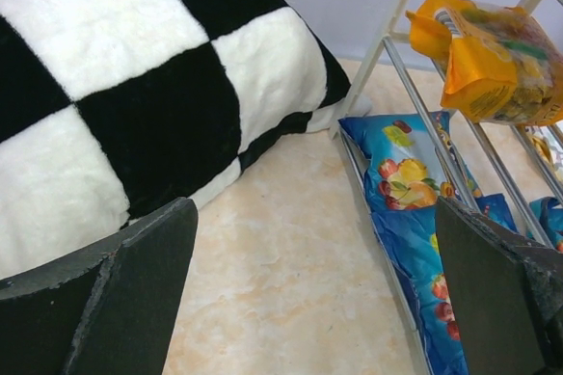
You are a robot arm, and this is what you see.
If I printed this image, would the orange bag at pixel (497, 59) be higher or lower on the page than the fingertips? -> higher
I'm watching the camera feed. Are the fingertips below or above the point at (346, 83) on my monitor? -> below
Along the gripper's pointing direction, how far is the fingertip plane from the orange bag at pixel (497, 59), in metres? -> 0.229
